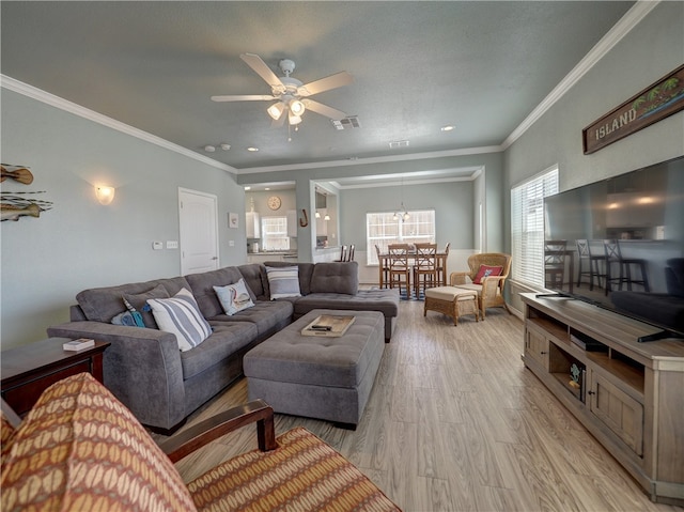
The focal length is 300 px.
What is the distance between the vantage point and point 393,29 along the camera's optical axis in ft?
7.11

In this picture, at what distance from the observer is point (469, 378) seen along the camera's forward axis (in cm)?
251

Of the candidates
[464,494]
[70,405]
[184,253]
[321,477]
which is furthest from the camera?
[184,253]

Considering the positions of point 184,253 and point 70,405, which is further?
point 184,253

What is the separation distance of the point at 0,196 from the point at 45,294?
98 cm

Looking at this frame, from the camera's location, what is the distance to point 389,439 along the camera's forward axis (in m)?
1.78

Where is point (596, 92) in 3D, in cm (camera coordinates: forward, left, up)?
(250, -213, 137)

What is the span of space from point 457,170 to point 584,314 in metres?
3.87

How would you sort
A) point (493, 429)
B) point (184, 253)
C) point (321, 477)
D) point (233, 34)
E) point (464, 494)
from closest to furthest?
point (321, 477) < point (464, 494) < point (493, 429) < point (233, 34) < point (184, 253)

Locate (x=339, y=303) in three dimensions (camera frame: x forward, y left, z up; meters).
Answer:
(3.53, 0.03, -0.56)

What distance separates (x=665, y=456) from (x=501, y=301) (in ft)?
11.2

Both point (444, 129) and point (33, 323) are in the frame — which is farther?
point (444, 129)

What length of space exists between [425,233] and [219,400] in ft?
21.6

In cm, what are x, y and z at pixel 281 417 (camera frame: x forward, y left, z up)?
(204, 41, -111)

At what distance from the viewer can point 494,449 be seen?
1674 millimetres

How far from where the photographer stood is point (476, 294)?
423 cm

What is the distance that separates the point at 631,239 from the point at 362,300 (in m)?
2.39

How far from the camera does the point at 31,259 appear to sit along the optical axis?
286 centimetres

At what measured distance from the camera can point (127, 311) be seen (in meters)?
2.17

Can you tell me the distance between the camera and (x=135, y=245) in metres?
3.97

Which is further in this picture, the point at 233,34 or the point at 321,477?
the point at 233,34

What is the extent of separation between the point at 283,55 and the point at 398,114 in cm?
167

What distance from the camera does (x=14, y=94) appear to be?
2.77 m
